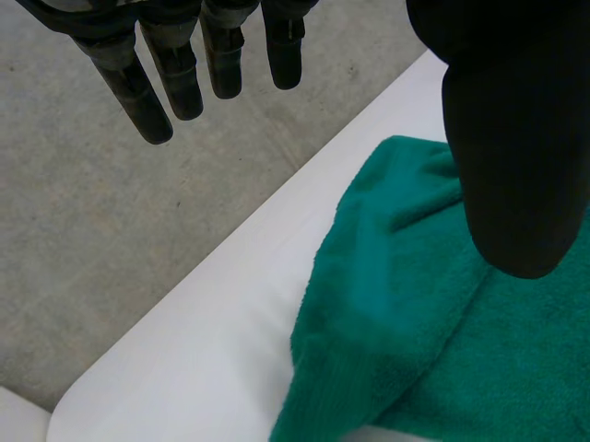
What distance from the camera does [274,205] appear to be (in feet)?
2.05

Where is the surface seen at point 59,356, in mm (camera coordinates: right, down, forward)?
(-363, 204, 550)

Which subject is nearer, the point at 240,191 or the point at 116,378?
the point at 116,378

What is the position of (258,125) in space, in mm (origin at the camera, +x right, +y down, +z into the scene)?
(-66, -174, 638)

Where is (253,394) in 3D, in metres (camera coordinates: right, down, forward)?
(-0.038, 0.153, 0.323)

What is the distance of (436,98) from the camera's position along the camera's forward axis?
0.56m

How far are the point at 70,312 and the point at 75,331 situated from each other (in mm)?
33

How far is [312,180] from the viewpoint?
0.61 m

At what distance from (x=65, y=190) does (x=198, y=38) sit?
1.004 feet

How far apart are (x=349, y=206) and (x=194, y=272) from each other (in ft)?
1.07

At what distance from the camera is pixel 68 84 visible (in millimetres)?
498

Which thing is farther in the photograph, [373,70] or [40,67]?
[373,70]

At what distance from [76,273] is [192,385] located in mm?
290

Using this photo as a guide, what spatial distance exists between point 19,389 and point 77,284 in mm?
170

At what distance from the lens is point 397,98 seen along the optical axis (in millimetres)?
662

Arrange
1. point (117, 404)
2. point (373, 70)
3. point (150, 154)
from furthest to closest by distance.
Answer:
point (373, 70), point (150, 154), point (117, 404)

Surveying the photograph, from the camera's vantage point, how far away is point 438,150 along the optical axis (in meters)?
0.40

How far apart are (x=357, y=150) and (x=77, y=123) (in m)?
0.42

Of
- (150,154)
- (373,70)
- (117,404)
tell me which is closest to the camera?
(117,404)

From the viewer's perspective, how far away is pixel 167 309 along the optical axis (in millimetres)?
565

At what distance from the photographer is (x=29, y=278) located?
51.5cm

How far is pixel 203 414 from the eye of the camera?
0.34 metres
